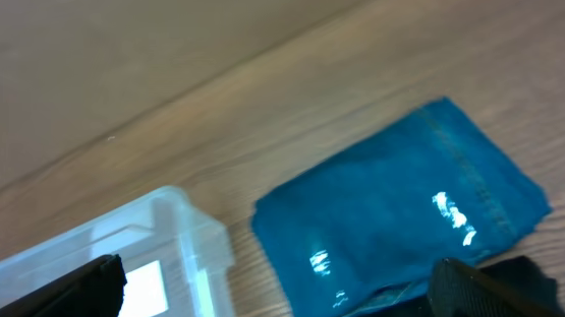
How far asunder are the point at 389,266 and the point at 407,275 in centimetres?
1.9

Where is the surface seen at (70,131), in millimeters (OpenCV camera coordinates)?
(-379, -48, 578)

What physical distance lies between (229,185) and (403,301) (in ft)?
0.912

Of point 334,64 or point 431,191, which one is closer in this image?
point 431,191

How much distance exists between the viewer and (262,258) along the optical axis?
448mm

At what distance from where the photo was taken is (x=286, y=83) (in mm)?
522

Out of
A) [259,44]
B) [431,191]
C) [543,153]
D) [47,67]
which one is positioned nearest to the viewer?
[431,191]

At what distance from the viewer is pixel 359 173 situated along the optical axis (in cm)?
38.2

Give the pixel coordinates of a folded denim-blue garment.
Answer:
[391,216]

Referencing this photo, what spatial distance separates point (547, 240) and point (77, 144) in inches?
28.66

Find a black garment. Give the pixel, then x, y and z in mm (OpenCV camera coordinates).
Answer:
[528, 276], at (257, 124, 348)

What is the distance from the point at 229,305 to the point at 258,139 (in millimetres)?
236

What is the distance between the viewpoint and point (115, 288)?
9.1 cm

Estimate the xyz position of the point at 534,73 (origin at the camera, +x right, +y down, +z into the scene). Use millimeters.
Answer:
(315, -106, 413)

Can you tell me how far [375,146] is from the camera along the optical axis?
395mm

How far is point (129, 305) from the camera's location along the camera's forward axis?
1.569 ft

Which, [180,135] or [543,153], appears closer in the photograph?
[543,153]

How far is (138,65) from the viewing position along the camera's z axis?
0.506m

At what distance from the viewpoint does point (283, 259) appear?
367 millimetres
